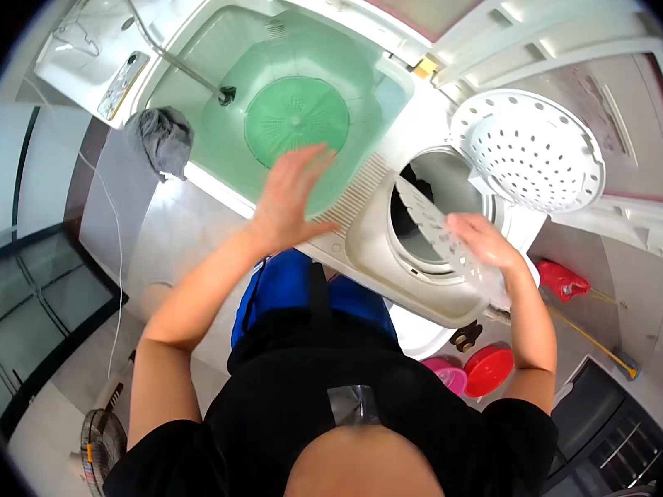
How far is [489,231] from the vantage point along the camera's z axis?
0.971 feet

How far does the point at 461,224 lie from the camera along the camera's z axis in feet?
0.996

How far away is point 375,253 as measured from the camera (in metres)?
0.419

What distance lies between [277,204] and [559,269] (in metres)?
1.291

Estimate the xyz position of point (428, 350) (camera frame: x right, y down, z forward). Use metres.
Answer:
(0.464, 0.489, 1.082)

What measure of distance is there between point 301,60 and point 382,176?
645 mm

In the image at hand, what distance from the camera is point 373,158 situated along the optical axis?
14.51 inches

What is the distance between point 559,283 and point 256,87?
1.502 meters

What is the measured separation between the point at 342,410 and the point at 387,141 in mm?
360

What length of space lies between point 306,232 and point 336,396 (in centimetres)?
20.3

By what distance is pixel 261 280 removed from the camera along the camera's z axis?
509 millimetres

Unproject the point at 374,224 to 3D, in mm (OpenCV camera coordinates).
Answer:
(70, -39, 409)

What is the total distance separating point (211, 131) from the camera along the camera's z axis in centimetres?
63.3

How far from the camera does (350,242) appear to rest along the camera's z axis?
1.358ft

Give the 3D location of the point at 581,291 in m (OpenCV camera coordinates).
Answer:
(1.259, 0.201, 0.788)

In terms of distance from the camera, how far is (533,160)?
0.763 feet

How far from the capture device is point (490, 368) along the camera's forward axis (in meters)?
1.645
